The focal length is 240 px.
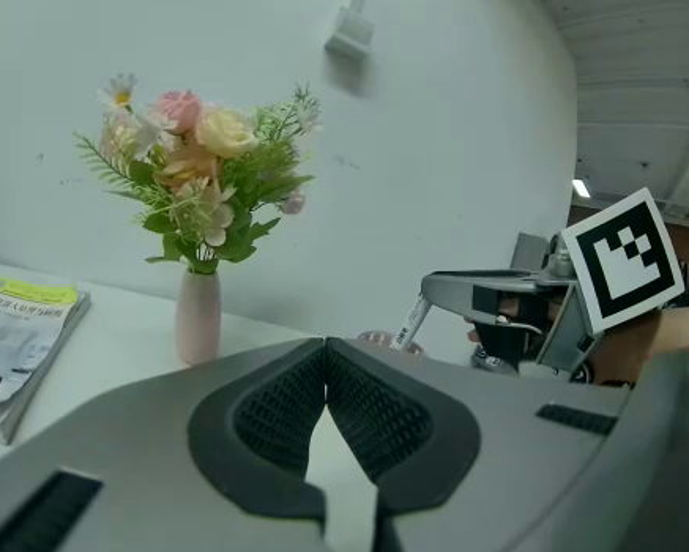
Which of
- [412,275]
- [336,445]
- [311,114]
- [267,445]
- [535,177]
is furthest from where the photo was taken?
[535,177]

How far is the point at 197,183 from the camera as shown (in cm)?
13.8

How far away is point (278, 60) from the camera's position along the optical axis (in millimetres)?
318

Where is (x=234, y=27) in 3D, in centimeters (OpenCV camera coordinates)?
(-19.5, -43.8, 25.5)

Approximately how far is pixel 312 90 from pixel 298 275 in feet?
1.27

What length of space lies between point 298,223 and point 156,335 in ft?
1.06

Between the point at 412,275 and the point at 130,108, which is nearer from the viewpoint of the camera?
the point at 130,108

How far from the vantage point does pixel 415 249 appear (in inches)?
25.79

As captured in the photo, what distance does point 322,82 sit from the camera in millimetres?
373

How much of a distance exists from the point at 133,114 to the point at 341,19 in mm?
460

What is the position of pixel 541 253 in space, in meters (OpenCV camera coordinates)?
(0.873, -0.063, 0.907)

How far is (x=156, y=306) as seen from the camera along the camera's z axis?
0.36 m

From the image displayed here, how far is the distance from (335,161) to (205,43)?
1.121 feet

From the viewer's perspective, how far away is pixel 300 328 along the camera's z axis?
22.11 inches

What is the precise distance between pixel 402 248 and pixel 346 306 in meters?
0.21

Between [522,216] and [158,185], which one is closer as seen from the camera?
[158,185]

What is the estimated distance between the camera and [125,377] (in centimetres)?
21.9

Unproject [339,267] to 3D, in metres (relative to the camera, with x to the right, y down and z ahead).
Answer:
(-0.011, -0.020, 0.553)

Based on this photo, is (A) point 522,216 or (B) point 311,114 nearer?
(B) point 311,114

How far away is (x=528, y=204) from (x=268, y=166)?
1254mm

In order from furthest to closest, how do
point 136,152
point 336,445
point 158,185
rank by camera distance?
1. point 336,445
2. point 158,185
3. point 136,152

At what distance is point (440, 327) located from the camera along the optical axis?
0.87m

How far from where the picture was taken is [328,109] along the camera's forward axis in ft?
1.32
